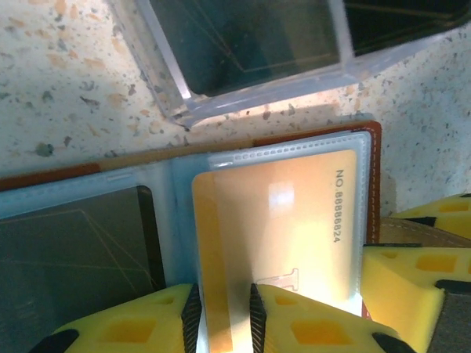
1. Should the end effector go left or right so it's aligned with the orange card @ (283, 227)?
I'm going with right.
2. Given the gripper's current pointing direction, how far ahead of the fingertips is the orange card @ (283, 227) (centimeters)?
About 0.9 cm.
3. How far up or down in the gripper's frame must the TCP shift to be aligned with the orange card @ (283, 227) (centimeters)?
Move 2.1 cm up.
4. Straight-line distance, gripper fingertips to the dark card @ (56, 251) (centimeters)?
Looks like 4.9 cm.
